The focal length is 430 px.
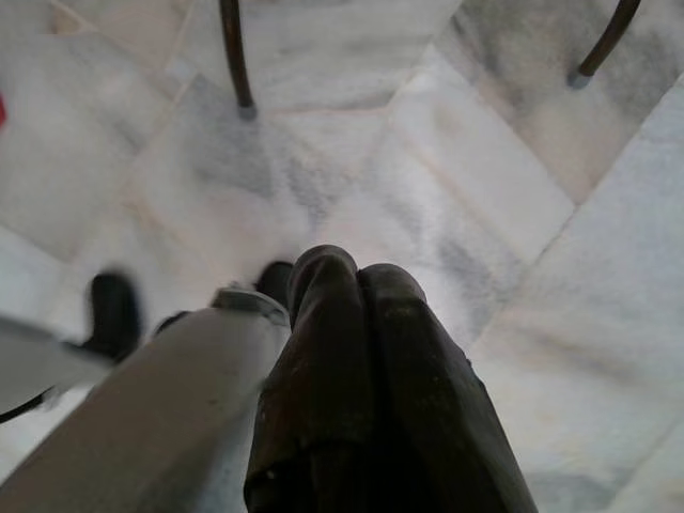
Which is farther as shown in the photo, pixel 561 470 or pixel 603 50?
pixel 561 470

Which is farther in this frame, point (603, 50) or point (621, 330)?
point (621, 330)

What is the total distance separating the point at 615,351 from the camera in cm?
63.5

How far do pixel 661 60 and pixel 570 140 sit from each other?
16.4cm

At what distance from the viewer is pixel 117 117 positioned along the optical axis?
59.9 centimetres

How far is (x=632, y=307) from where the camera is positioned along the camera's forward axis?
631 mm

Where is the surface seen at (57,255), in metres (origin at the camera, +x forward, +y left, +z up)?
(0.611, 0.402, -0.006)

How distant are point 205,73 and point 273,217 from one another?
218 millimetres

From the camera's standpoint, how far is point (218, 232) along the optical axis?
1.999 feet

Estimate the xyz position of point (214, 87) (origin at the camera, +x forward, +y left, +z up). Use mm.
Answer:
(597, 176, 227)

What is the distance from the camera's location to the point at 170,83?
0.60 metres

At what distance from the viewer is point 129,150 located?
0.60 meters

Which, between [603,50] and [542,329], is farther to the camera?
[542,329]

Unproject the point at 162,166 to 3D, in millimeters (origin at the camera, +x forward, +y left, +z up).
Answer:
(603, 249, 119)

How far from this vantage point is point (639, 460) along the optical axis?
0.65 m

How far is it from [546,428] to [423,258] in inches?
12.37

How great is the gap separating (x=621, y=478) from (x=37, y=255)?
0.91m

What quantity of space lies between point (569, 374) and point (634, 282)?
6.44 inches

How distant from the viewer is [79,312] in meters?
0.62

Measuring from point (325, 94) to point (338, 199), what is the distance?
0.15m

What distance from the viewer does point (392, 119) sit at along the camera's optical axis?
1.986 feet
